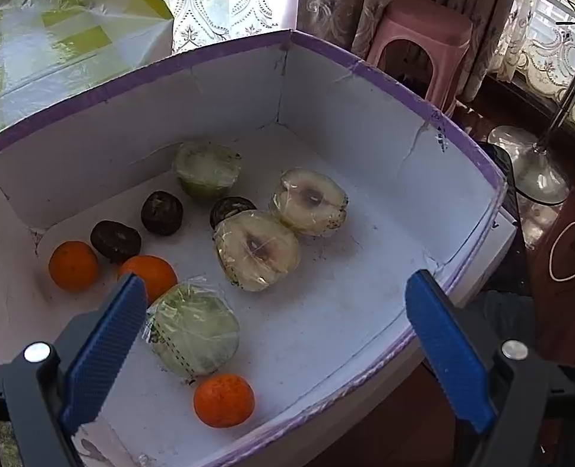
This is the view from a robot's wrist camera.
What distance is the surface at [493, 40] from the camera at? 1129 mm
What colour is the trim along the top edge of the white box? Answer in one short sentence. The trim is purple.
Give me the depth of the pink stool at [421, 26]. 914 mm
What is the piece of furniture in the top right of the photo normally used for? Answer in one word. Sitting
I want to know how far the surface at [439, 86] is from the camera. 1015 mm
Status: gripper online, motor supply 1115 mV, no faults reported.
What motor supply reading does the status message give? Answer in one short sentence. The motor supply reading is 1115 mV.
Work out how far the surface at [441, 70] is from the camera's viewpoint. 970 mm
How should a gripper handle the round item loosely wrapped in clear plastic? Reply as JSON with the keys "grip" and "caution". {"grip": "gentle, around the sides", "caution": "avoid snagging or tearing the plastic wrap"}
